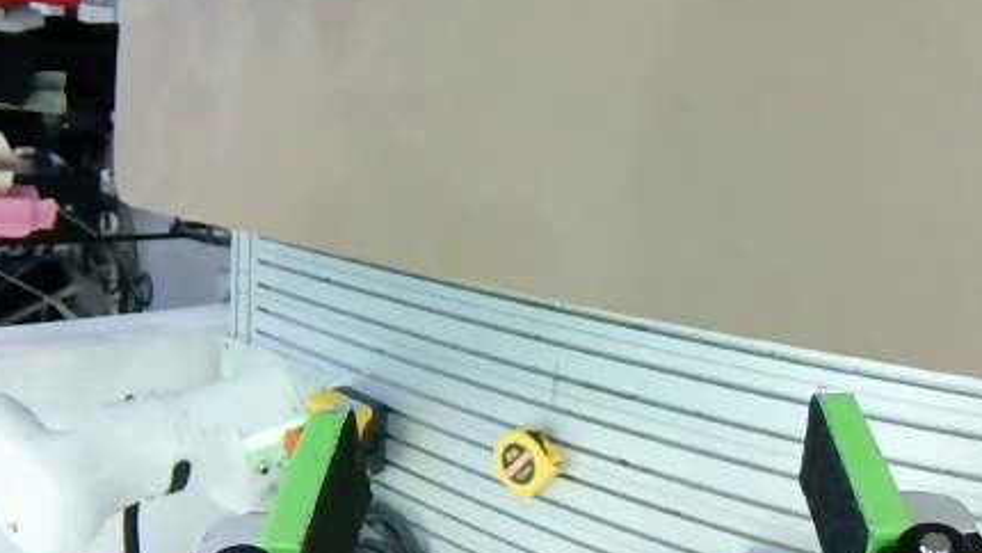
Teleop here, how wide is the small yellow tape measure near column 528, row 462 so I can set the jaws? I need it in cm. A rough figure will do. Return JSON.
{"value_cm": 6}
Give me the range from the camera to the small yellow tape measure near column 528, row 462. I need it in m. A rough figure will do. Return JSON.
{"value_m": 0.71}
